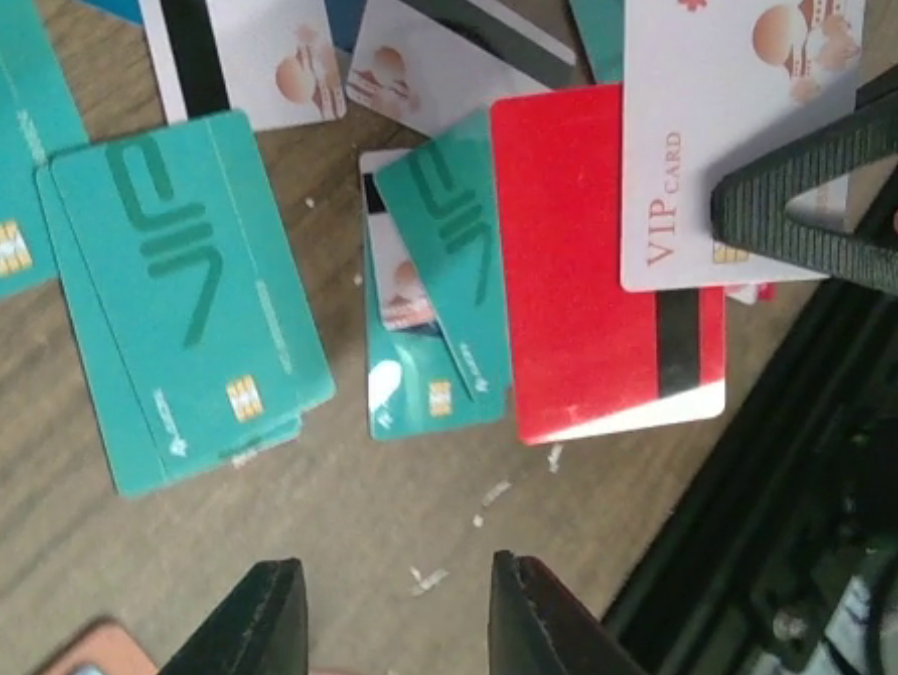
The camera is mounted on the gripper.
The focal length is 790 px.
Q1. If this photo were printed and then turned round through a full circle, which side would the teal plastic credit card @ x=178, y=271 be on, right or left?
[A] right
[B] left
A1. [B]

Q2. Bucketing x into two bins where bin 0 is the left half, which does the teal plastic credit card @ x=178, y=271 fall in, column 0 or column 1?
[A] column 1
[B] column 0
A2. [B]

